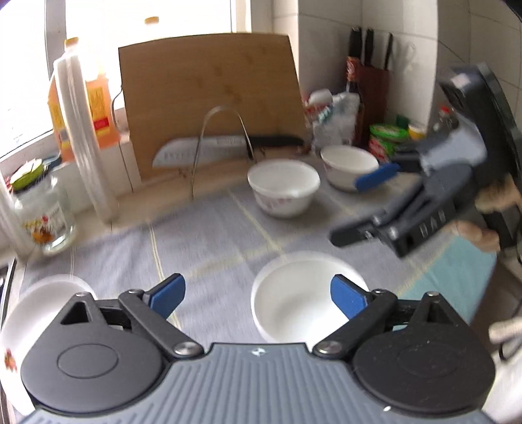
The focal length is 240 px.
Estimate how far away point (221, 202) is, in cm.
41.1
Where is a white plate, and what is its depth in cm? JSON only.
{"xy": [58, 286], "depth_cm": 21.5}
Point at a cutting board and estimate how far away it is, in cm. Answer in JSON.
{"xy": [173, 80], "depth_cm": 35.1}
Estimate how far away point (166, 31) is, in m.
0.449
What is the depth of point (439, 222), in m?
0.118
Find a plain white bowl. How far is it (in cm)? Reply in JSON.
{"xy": [285, 186], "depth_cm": 41.8}
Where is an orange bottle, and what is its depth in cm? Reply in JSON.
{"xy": [97, 83], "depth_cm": 32.0}
